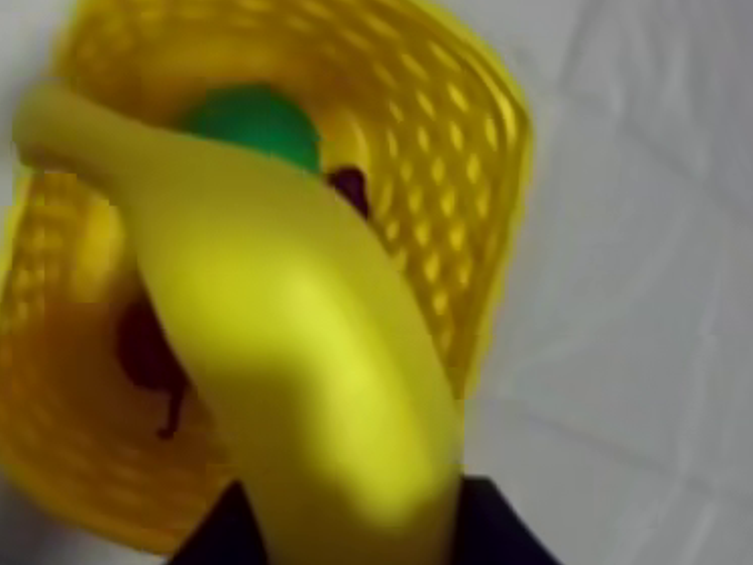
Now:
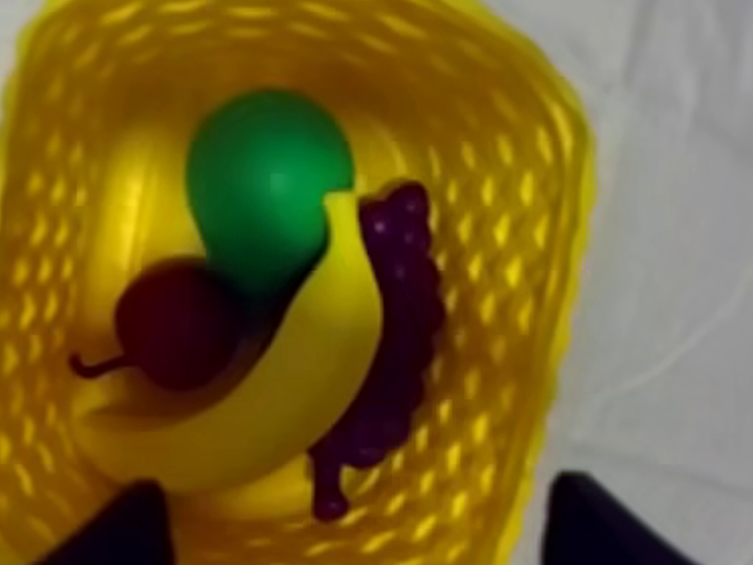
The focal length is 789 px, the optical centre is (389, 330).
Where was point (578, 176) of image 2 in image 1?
[518, 158]
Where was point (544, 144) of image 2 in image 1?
[490, 130]
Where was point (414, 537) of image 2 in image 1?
hidden
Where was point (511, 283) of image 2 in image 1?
[455, 245]
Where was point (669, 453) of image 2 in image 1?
[582, 418]
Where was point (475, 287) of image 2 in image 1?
[422, 249]
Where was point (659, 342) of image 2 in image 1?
[576, 318]
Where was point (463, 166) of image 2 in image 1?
[417, 148]
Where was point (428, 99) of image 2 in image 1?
[393, 89]
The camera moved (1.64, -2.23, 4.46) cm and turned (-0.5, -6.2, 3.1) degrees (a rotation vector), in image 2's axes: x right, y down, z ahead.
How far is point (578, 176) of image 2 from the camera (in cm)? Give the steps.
In image 1: (518, 158)
Lens distortion: small
With the camera's turn undone = (518, 158) rotated by (0.5, 6.2, -3.1) degrees = (598, 137)
Disparity in y = 137 - 176 = -39 px
Pixels from centre = 137 - 330 = -193 px
Depth = (focal length × move down - pixels from centre × move ahead) / disparity = (789 × (-2.23) - (-193) × 4.46) / (-39) = (-1759.47 - (-860.78)) / (-39) = -898.69 / (-39) = 23.0 cm
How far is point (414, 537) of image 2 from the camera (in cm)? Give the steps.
In image 1: hidden, so can't triangulate
Estimated depth ≈ 28.5 cm
